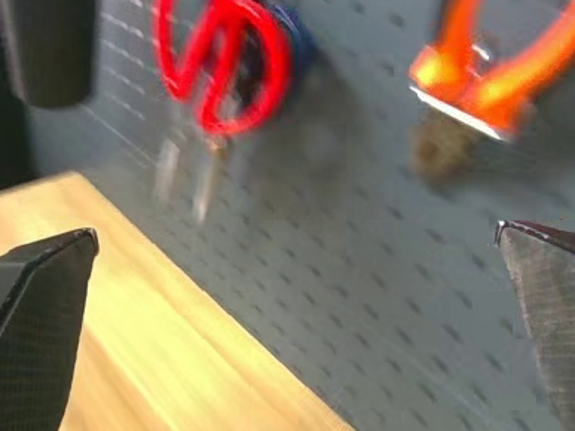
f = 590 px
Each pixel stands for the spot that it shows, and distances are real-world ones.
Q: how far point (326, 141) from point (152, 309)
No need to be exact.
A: approx. 23 cm
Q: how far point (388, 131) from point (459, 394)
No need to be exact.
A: approx. 15 cm
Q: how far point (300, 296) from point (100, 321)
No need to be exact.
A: approx. 17 cm
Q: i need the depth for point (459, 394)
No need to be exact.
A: approx. 33 cm
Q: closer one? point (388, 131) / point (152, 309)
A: point (388, 131)
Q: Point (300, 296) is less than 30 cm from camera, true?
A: no
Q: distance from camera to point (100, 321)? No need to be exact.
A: approx. 46 cm
